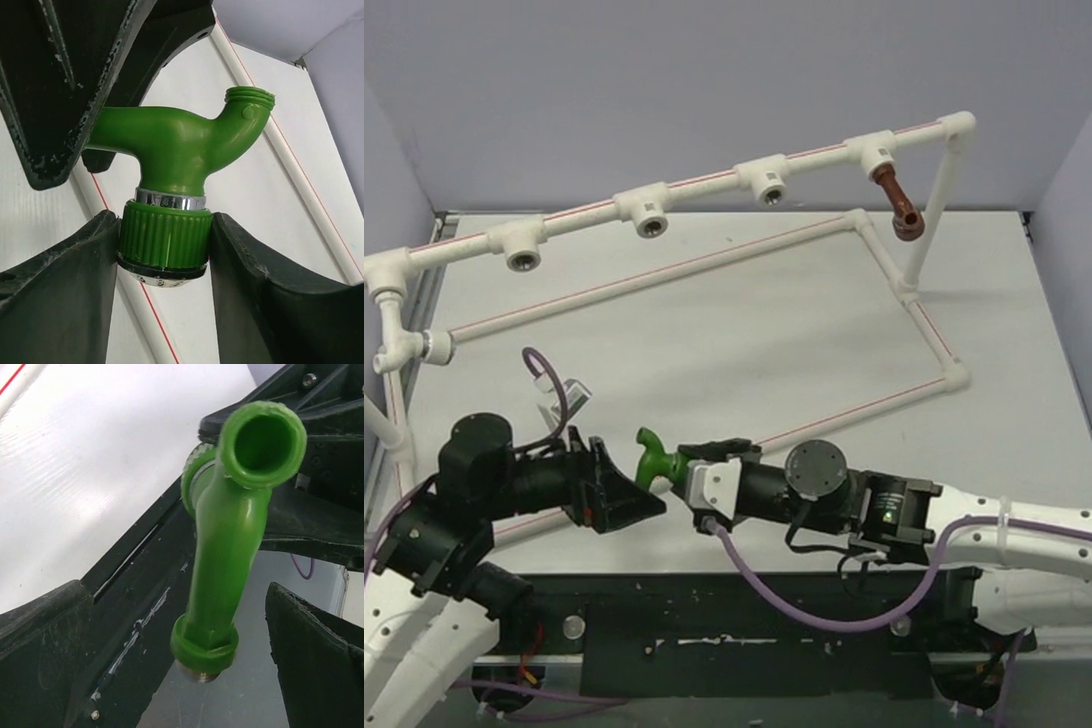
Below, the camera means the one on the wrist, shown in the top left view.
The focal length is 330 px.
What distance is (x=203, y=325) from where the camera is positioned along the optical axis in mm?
392

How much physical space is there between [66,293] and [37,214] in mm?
295

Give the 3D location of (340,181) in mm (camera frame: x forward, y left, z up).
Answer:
(708, -336, 1)

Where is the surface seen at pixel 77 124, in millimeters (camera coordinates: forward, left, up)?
(106, 34, 19)

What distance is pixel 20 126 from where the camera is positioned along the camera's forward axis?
0.10m

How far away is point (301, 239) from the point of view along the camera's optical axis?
556 millimetres

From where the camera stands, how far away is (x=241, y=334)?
87mm

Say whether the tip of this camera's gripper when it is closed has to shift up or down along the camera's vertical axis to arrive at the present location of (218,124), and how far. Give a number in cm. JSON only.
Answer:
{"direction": "up", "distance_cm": 4.0}

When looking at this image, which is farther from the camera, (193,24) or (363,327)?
(193,24)

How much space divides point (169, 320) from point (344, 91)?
2.230 feet

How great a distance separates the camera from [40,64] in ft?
0.33

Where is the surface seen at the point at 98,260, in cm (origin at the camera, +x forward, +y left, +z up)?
(10.2, 2.6, -2.5)

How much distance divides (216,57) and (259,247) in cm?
59.7

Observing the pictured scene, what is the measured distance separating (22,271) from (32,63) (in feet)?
0.21

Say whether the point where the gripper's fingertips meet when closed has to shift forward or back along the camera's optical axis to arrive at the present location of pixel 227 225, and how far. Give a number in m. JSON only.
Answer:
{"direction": "back", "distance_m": 0.027}

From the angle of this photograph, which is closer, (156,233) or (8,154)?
(156,233)

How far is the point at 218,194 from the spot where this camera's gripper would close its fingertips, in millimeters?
349

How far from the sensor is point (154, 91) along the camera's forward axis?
1.662ft

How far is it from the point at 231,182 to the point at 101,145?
40.3 cm

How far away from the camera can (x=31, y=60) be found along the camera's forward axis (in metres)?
0.10

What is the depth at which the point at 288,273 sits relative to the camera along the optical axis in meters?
0.08

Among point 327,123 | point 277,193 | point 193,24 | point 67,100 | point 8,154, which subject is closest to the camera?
point 67,100

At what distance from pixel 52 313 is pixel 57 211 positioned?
1.012ft

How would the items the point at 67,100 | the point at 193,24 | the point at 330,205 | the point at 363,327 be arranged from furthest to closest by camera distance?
the point at 330,205
the point at 193,24
the point at 67,100
the point at 363,327

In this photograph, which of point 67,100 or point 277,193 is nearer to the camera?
point 67,100

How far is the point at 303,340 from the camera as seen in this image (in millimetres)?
56

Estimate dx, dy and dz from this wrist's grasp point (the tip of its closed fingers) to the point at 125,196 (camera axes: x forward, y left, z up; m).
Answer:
(0.254, 0.062, 0.000)
